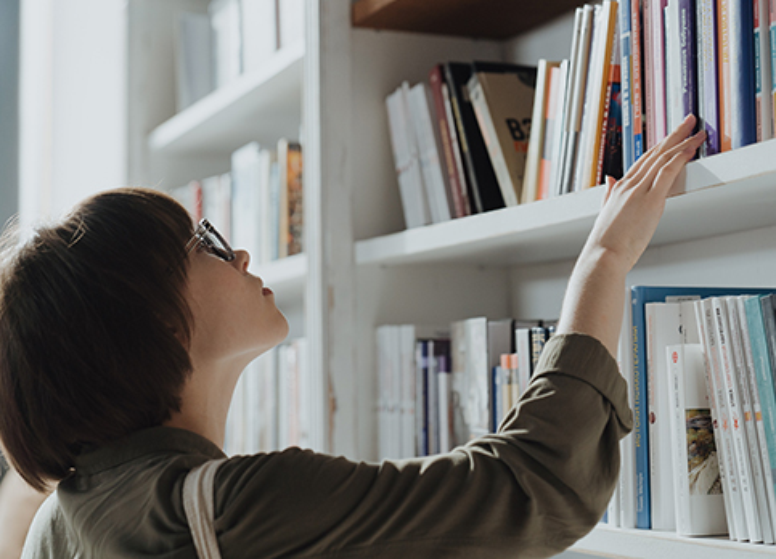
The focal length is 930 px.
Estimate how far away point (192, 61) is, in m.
2.238
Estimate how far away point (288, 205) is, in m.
1.870
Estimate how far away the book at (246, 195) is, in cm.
202.5
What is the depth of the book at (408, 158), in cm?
148.0
